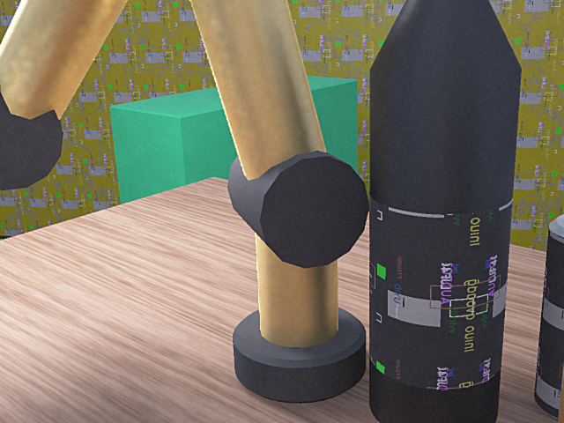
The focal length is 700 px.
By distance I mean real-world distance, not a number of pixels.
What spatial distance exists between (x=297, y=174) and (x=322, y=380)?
0.149 m

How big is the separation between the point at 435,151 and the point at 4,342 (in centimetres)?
41.3

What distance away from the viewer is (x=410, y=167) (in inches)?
15.72

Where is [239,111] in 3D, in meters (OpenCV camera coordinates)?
(-0.027, -0.064, 0.449)

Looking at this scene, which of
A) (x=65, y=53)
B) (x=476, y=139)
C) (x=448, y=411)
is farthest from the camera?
(x=65, y=53)

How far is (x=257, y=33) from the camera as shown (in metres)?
0.426

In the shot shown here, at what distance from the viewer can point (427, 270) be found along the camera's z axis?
0.413 meters

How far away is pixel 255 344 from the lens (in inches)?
20.07

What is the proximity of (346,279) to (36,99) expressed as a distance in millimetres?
348

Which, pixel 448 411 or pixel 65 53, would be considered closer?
pixel 448 411

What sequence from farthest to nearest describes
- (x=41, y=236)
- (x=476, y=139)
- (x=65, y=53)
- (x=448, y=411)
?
(x=41, y=236) > (x=65, y=53) > (x=448, y=411) > (x=476, y=139)

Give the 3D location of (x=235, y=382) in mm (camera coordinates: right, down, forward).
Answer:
(-35, 128, 527)

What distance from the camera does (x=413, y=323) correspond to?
427 millimetres

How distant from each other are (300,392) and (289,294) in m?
0.069

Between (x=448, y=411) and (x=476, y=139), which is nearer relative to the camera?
(x=476, y=139)

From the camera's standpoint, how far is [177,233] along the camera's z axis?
848mm

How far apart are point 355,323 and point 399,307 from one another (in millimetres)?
108

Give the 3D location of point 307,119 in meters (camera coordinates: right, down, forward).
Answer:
(0.017, -0.060, 0.459)

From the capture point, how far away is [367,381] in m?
0.521

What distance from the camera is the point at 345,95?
1737mm

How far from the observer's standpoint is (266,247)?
1.598ft

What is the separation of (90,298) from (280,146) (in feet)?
1.044

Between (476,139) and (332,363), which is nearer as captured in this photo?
(476,139)
